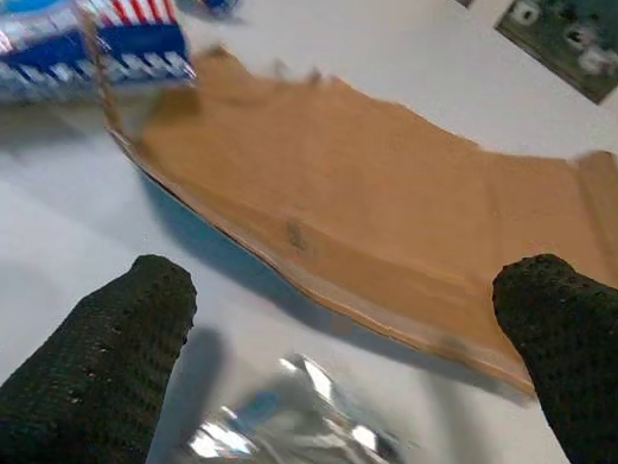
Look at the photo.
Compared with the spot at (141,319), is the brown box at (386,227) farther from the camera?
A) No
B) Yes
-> B)
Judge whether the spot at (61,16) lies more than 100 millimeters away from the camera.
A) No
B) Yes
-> B)
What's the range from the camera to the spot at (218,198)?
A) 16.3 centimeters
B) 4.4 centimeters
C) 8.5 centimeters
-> A)
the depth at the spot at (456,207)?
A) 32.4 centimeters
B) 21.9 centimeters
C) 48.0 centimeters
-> B)
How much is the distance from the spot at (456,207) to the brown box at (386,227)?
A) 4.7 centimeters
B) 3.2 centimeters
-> A)
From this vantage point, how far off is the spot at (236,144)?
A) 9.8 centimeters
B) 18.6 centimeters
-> B)
